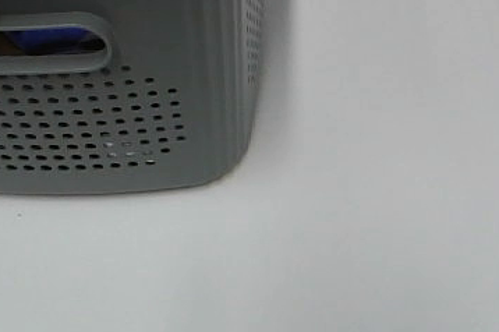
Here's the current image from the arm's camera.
Is it a move to the right to line the TCP up with the grey basket located at [151, 113]? (Y/N)
Answer: N
Along the approach direction, how far must the gripper still advance to reach the grey basket located at [151, 113]?
Answer: about 9.9 inches
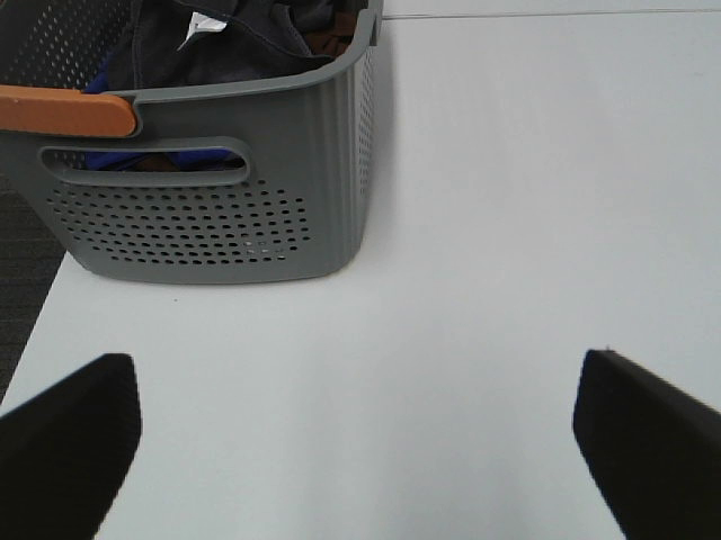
Is it a move to the right to line the TCP up with the grey basket located at [284, 216]? (Y/N)
Answer: N
Along the approach direction, how far must the gripper still advance to reach the small white label located at [201, 23]?
Answer: about 13.7 inches
